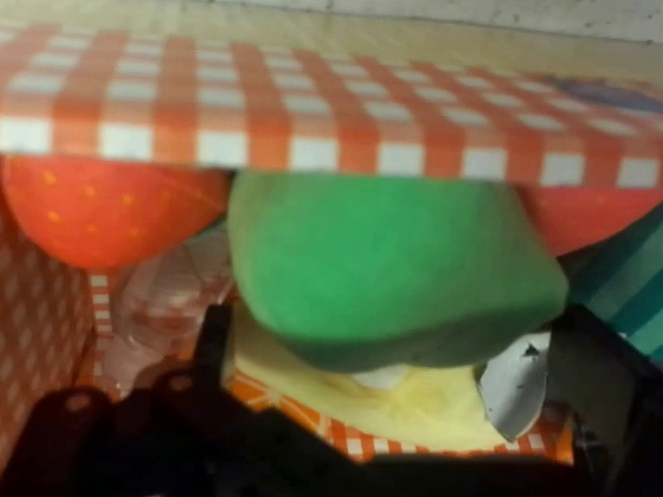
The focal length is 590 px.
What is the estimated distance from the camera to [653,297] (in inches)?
6.69

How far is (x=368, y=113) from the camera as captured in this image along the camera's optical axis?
0.239 feet

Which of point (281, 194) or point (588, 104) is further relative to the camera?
point (281, 194)

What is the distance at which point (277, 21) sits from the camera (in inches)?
5.08

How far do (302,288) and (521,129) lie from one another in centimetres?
6.1

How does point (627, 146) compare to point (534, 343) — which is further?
point (534, 343)

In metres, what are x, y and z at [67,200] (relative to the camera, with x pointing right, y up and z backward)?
(-0.057, 0.010, -0.121)

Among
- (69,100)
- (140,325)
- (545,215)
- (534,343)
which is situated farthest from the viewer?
(140,325)

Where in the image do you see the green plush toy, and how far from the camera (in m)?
[390, 258], 0.120 m

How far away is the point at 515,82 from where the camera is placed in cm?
10.0

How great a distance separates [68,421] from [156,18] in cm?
7.9

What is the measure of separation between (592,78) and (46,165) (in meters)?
0.106

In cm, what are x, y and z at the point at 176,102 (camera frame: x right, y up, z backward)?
(-1.8, 1.7, -6.7)

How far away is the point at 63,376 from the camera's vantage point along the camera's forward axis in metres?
0.196

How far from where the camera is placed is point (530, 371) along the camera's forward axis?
18.1 cm

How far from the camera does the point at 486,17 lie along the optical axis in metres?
0.164

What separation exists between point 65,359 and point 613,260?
175 millimetres

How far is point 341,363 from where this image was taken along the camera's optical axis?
133 mm

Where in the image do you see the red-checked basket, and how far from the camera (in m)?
[207,89], 0.074 m
